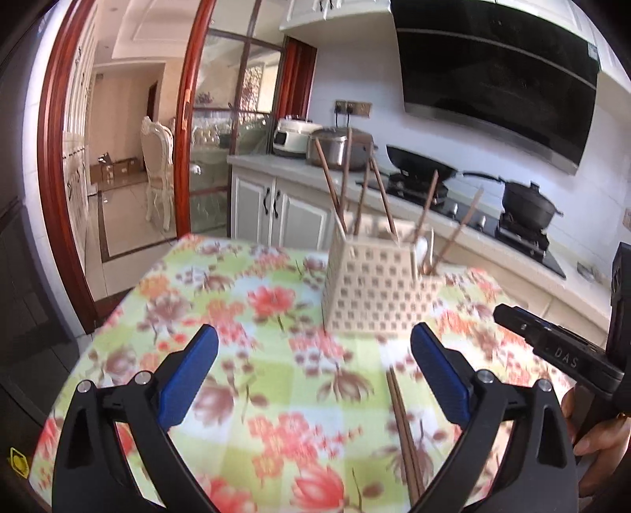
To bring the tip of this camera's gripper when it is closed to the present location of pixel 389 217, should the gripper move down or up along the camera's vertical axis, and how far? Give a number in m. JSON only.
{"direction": "up", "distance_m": 0.090}

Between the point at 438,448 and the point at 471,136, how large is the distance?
4.092 feet

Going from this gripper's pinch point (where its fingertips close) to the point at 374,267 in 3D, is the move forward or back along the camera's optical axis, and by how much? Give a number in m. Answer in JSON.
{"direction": "forward", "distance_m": 0.139}

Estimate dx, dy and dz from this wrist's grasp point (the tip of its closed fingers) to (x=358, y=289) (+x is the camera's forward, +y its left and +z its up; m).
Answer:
(0.154, -0.052, 0.000)

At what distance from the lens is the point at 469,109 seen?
754 mm

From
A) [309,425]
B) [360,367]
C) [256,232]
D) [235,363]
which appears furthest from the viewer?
[256,232]

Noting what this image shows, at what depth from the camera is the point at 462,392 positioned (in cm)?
6.2

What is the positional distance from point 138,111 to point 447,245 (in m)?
6.232

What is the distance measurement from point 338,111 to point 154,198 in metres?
2.079

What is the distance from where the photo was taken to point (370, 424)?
0.702 ft

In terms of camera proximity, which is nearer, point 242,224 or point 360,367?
point 360,367

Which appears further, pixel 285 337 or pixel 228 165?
pixel 228 165

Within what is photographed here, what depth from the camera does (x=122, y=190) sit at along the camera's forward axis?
312.3 cm

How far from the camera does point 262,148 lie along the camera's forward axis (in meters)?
1.566

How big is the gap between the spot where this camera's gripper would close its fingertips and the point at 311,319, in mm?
227

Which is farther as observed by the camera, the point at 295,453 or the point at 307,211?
the point at 307,211

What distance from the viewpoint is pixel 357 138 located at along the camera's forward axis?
1027 mm

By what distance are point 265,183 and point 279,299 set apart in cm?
82.5

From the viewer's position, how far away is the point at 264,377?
25.2 cm

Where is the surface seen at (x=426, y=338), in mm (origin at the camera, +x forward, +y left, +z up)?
(97, -50, -35)

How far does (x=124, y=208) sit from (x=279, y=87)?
102.61 inches

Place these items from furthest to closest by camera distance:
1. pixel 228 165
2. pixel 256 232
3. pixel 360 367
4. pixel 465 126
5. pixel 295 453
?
1. pixel 228 165
2. pixel 256 232
3. pixel 465 126
4. pixel 360 367
5. pixel 295 453

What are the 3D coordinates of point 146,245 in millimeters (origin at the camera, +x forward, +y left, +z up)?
(1800, 1507, 125)

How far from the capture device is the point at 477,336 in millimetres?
352

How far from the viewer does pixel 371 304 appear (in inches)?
11.77

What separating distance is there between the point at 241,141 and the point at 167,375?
5.269 ft

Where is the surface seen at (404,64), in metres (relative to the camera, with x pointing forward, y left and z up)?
(0.787, -0.408, 0.885)
